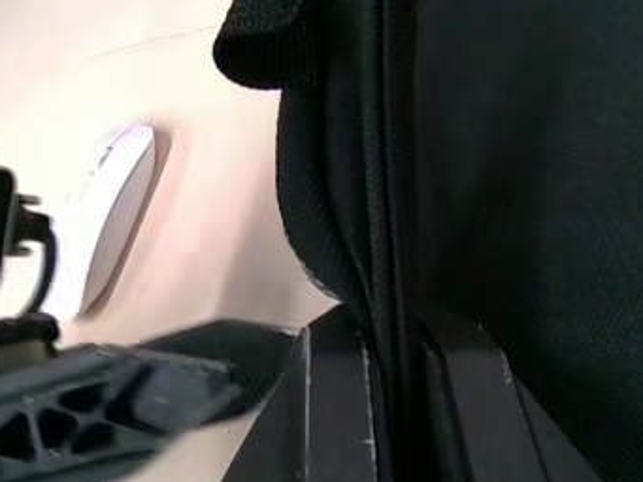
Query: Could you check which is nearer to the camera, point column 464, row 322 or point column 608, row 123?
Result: point column 464, row 322
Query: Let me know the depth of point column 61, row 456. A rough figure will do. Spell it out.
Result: fourteen centimetres
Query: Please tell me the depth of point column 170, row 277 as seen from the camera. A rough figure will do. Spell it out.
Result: thirty-three centimetres
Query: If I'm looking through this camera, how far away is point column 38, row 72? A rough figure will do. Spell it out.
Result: fifty-two centimetres
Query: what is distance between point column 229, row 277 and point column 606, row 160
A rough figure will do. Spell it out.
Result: nineteen centimetres
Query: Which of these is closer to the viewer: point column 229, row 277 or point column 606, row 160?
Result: point column 606, row 160
